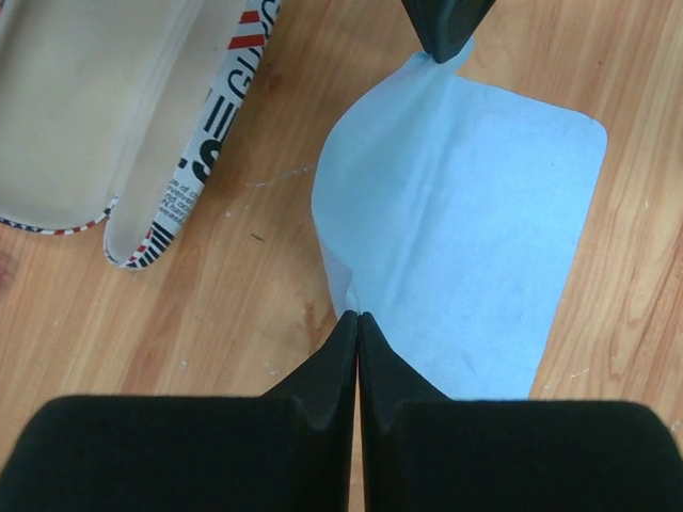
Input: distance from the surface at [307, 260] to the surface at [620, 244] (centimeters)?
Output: 13.7 centimeters
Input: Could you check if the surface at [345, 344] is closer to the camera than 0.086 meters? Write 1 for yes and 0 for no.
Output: 0
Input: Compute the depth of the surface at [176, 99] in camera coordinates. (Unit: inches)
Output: 8.1 inches
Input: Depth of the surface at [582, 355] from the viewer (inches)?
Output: 7.6 inches
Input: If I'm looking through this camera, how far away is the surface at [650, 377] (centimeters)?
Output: 19.1 centimeters
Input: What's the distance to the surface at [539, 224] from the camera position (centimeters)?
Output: 19.9 centimeters
